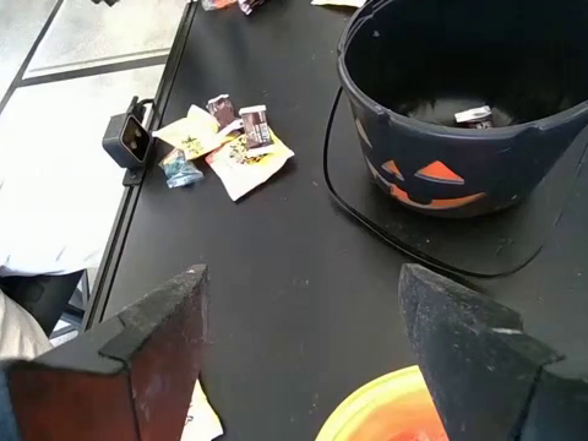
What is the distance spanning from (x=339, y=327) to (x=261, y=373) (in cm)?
7.3

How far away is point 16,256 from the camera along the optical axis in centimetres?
67.3

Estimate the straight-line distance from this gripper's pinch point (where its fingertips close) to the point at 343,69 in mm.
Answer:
209

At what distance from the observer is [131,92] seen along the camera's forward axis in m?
1.832

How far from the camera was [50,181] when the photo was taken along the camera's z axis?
0.677m

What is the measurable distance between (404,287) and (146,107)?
464 millimetres

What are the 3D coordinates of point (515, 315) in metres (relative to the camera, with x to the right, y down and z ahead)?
(0.041, 0.018, 0.076)

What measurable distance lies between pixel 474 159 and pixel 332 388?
19.3 centimetres

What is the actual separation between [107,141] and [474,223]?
1.216 feet

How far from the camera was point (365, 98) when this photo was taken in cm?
25.7

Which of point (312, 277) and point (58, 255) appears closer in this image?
point (312, 277)

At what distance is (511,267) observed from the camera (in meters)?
0.324

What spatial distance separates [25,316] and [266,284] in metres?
0.559

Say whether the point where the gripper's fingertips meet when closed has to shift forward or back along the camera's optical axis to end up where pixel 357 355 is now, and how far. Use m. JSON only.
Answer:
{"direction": "forward", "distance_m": 0.204}

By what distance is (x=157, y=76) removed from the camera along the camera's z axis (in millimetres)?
1844

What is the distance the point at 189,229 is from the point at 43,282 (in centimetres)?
52.5

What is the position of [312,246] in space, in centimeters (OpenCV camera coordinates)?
(1.7, 2.4, 36.7)

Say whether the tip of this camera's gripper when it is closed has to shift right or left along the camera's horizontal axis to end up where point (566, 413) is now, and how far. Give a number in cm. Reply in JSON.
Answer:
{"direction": "right", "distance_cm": 3.4}

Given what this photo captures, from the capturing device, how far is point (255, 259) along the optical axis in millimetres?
372

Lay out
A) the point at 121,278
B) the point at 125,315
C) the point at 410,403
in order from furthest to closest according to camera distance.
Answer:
the point at 121,278
the point at 410,403
the point at 125,315

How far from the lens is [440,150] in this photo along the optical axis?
248 millimetres

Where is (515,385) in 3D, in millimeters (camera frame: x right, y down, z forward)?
(36, 27, 67)

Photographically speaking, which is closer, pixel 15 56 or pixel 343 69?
pixel 343 69

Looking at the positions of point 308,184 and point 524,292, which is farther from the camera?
point 308,184

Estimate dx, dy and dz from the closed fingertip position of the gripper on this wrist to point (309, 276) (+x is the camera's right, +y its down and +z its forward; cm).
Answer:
(1.0, 3.1, 24.4)

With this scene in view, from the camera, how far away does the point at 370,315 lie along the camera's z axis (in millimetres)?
327

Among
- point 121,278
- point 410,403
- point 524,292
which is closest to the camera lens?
point 410,403
